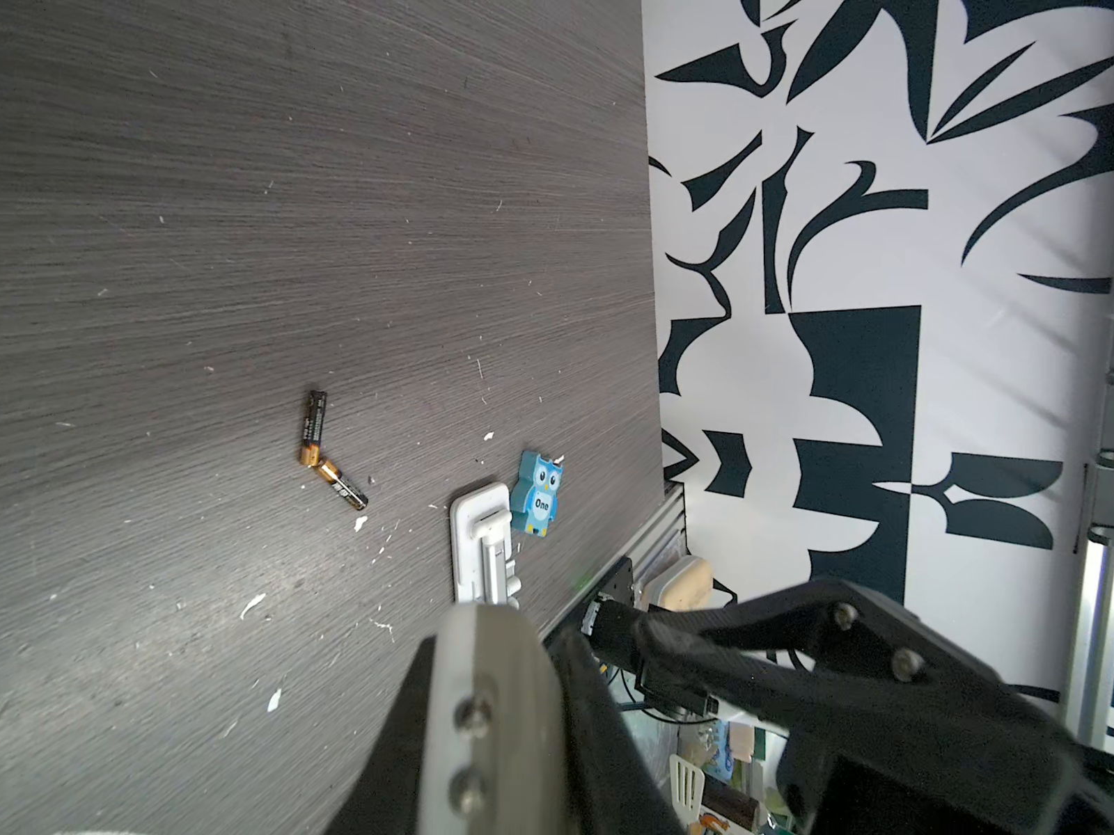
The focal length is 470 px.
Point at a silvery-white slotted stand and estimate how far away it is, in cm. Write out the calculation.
Position in the image: (479, 511)
Endpoints: (452, 549), (511, 544)
Apparent size = √((511 - 452)² + (549 - 544)²) = 59 px
Real size ≈ 5.2 cm
Distance = focal length × real size / apparent size = 470 × 5.2 / 59 = 41.4 cm
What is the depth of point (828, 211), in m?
0.58
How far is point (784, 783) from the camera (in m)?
0.15
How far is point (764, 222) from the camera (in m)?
0.62
